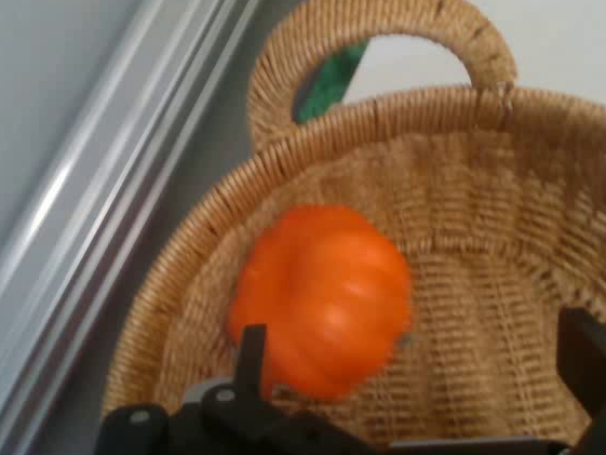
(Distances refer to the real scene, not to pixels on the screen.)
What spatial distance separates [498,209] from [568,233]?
0.106 feet

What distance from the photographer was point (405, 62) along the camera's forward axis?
0.385 m

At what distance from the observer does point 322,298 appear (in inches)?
10.68

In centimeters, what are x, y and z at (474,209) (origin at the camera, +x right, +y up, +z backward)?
(8.2, 0.9, -31.6)

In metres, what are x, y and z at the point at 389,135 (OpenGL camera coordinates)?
(0.040, 0.043, -0.304)

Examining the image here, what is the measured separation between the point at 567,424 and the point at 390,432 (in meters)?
0.074

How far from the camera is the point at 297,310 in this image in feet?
0.895

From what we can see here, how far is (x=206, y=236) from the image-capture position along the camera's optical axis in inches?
11.81

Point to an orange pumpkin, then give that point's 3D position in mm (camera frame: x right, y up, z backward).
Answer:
(323, 298), at (9, -30, -271)

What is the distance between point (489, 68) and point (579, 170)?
0.060 metres

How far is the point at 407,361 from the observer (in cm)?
30.6

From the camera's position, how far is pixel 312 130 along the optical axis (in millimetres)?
297

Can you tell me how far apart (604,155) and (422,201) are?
8.1 cm

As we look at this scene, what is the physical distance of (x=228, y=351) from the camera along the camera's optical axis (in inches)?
11.94

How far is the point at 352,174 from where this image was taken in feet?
1.024
